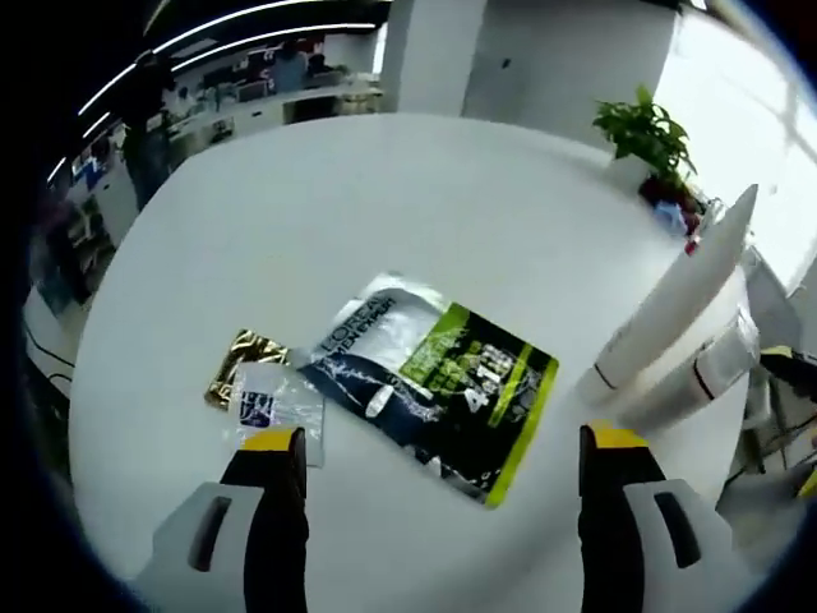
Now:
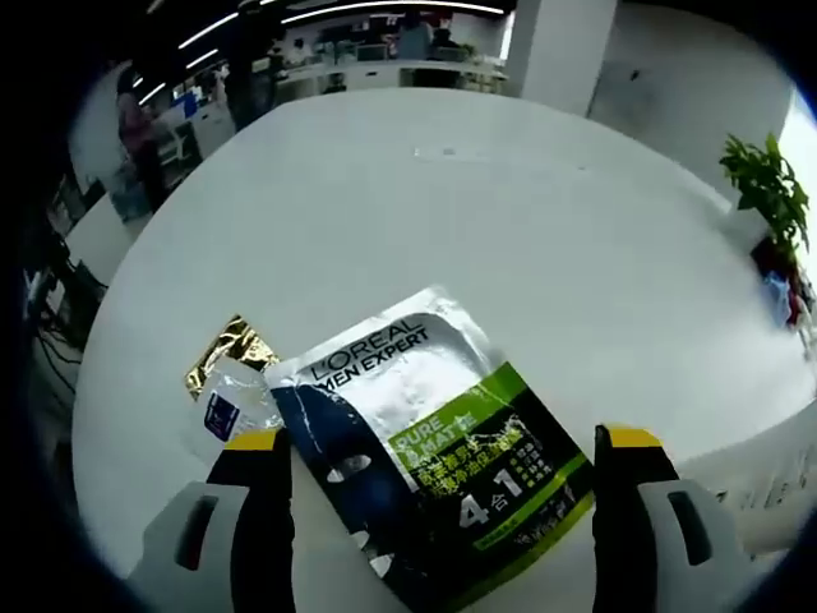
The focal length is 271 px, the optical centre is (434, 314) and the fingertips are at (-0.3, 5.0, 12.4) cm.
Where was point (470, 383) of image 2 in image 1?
[435, 321]
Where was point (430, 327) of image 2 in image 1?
[395, 296]
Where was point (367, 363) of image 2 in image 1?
[361, 328]
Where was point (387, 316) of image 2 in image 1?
[361, 297]
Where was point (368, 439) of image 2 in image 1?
[385, 375]
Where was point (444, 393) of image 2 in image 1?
[422, 331]
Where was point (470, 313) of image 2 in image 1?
[418, 281]
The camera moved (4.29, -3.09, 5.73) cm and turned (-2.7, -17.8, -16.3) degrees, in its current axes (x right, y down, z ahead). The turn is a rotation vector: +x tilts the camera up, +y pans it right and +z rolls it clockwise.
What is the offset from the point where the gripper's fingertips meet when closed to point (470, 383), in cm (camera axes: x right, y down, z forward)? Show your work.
Same point in image 1: (435, 321)
Lens distortion: small
Without the rotation = (435, 321) rotated by (2.7, 17.8, 16.3) degrees = (521, 321)
Disparity in y = 321 - 383 = -62 px
Pixels from centre = 321 - 314 = 7 px
Depth = (focal length * move down - pixels from centre * move ahead) / disparity = (271 * (-3.09) - 7 * 5.73) / (-62) = (-837.39 - 40.11) / (-62) = -877.5 / (-62) = 14.2 cm
Right of the camera = (x - centre x) * depth / focal length = (470 - 434) * 14.2 / 271 = 1.9 cm
Down from the camera = (y - centre y) * depth / focal length = (383 - 314) * 14.2 / 271 = 3.6 cm
From the fingertips = (right, down, depth) - fingertips = (1.9, 3.6, 14.2) - (-0.3, 5.0, 12.4) = (2.2, -1.4, 1.8) cm
Would closing now pinch that exact spot? no
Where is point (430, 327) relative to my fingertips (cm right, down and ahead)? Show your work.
Same point in image 1: (395, 296)
Lens distortion: small
Without the rotation = (395, 296) rotated by (2.7, 17.8, 16.3) degrees = (487, 285)
Disparity in x = 487 - 430 = 57 px
Pixels from centre = 487 - 434 = 53 px
Depth = (focal length * move right - pixels from centre * move ahead) / disparity = (271 * 4.29 - 53 * 5.73) / 57 = (1162.59 - 303.69) / 57 = 858.9 / 57 = 15.1 cm
Right of the camera = (x - centre x) * depth / focal length = (430 - 434) * 15.1 / 271 = -0.2 cm
Down from the camera = (y - centre y) * depth / focal length = (327 - 314) * 15.1 / 271 = 0.7 cm
From the fingertips = (right, down, depth) - fingertips = (-0.2, 0.7, 15.1) - (-0.3, 5.0, 12.4) = (0.1, -4.3, 2.7) cm
Would closing now pinch that exact spot? no
